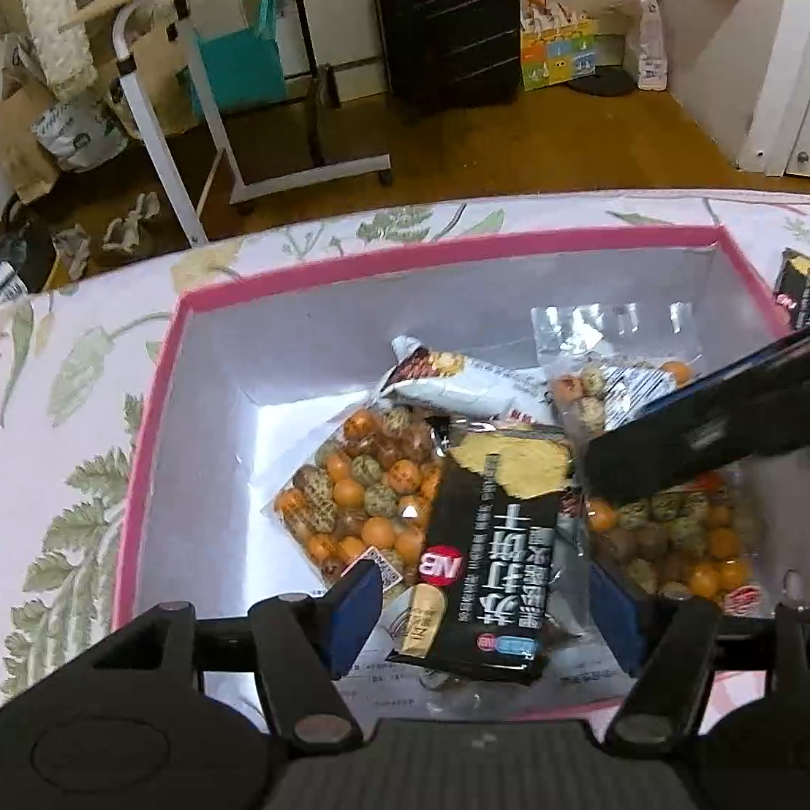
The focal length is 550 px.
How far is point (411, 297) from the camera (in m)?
0.272
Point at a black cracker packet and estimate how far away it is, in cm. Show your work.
Pixel: (474, 617)
Opposite edges: (421, 552), (549, 580)
Size in pixels = sqrt((549 - 421)^2 + (580 - 552)^2) = 131 px
True size ≈ 5.2 cm
Depth = focal length * true size / size in pixels = 550 * 5.2 / 131 = 21.8 cm
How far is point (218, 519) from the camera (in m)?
0.262
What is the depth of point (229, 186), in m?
1.069
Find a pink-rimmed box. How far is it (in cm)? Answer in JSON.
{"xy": [262, 356], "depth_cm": 29.3}
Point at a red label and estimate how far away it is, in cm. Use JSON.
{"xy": [441, 564], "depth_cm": 21.2}
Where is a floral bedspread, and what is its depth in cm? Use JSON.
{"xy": [11, 449], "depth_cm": 33.5}
